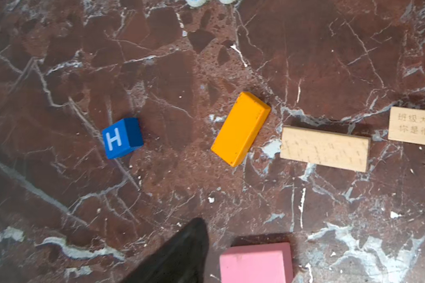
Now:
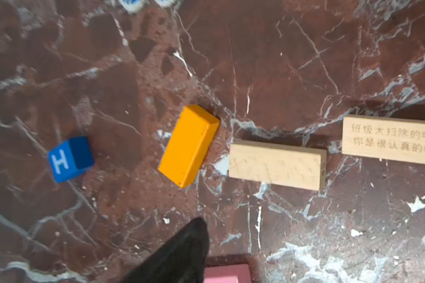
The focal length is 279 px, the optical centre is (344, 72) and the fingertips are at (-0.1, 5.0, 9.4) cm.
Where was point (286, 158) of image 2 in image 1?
[335, 142]
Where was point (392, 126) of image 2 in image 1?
out of view
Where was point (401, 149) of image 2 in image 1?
out of view
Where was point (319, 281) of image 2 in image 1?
[358, 260]
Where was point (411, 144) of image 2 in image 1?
out of view
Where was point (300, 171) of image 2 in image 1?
[349, 154]
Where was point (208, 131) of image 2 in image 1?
[262, 116]
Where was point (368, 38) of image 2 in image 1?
[413, 40]
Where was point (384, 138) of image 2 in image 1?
out of view
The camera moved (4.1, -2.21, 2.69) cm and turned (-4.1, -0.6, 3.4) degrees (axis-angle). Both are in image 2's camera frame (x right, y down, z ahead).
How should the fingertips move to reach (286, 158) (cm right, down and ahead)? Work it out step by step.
In image 1: (335, 142)
Lens distortion: small
With the camera's turn undone = (335, 142) rotated by (4.1, 0.6, -3.4) degrees = (342, 121)
Parallax in x = 342 − 286 = 56 px
Pixels from centre = 342 − 344 = -2 px
Depth = (focal length × move right − pixels from centre × move ahead) / parallax = (279 × 4.1 − (-2) × 2.69) / 56 = (1143.9 − (-5.38)) / 56 = 1149.28 / 56 = 20.5 cm
Right of the camera ≈ -4.3 cm
Down from the camera ≈ 6.0 cm
From the fingertips = (right, down, depth) − fingertips = (-4.3, 6.0, 20.5) − (-0.1, 5.0, 9.4) = (-4.2, 1.0, 11.1) cm
Between the fingers? no
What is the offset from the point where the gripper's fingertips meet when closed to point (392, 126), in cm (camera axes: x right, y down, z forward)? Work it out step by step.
In image 1: out of view, so can't triangulate
Depth by eye ≈ 18.7 cm
Right of the camera ≈ 3.2 cm
Down from the camera ≈ 3.4 cm
From the fingertips = (right, down, depth) − fingertips = (3.2, 3.4, 18.7) − (-0.1, 5.0, 9.4) = (3.3, -1.6, 9.3) cm
Between the fingers? no
